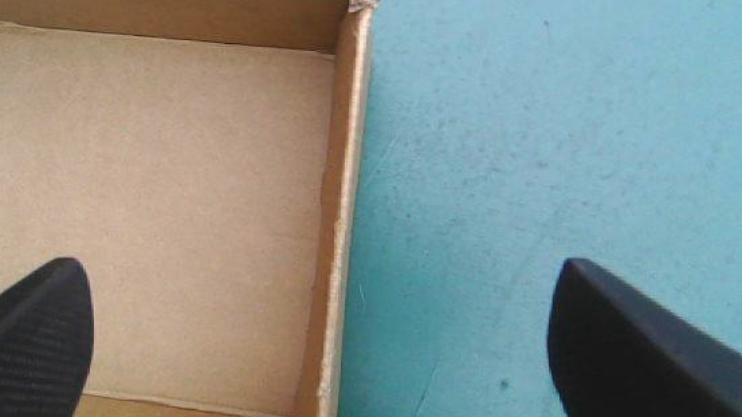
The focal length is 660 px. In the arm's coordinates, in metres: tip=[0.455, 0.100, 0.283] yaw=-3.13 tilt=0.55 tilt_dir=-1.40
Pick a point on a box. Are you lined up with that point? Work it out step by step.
Box: at (144, 115)
Where the gripper would land: (352, 274)
Error right in the image ≈ -0.106 m
Error up in the image ≈ 0.076 m
Image right, in the arm's axes = (cos(yaw), sin(yaw)) = (cos(-3.13), sin(-3.13)) = (-1.000, -0.012)
Image up, in the arm's axes = (-sin(yaw), cos(yaw)) = (0.012, -1.000)
Move = error right × image right + error up × image up = -0.106 × (-1.000, -0.012) + 0.076 × (0.012, -1.000) = (0.107, -0.075) m
Goal = tip + move = (0.455, 0.100) + (0.107, -0.075) = (0.562, 0.025) m
Length of the move = √(0.107² + (-0.075)²) = 0.131 m
Lined up (within 0.02 m)? 0.131 ≥ 0.02, so no
